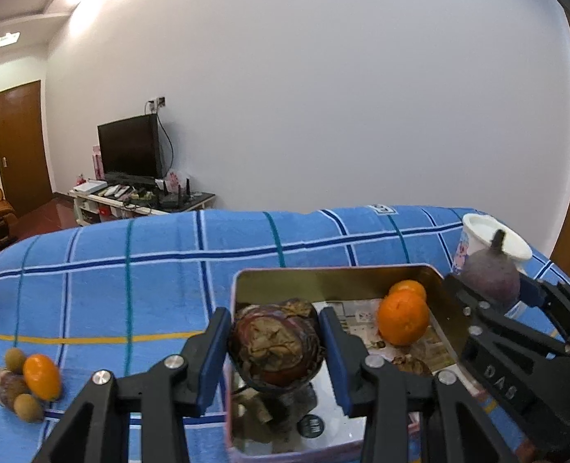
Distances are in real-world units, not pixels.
Straight-line distance, point (163, 132) to point (224, 438): 174.7 centimeters.
In this image, the depth of point (163, 132) is roughly 146.1 centimeters.
Of point (417, 88) and point (224, 438), the one farther from the camera is point (417, 88).
The scene depth at point (357, 181) is 115.5 centimeters.
